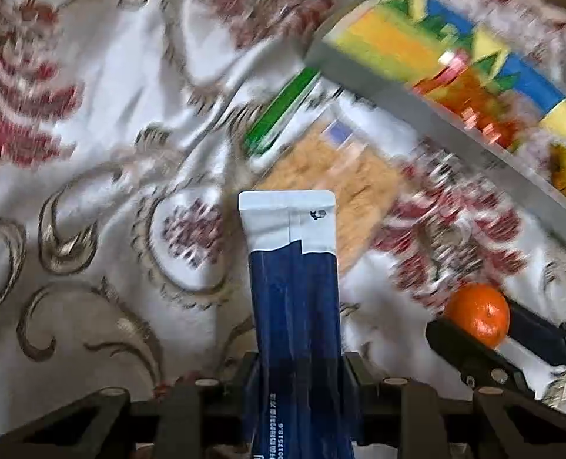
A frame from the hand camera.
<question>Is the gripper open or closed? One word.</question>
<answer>Closed</answer>
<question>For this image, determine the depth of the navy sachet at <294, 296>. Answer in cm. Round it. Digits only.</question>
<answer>16</answer>
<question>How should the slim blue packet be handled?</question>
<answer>Hold it gently by its sides so it doesn't crush or tear.</answer>
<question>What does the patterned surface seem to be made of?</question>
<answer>Woven fabric</answer>
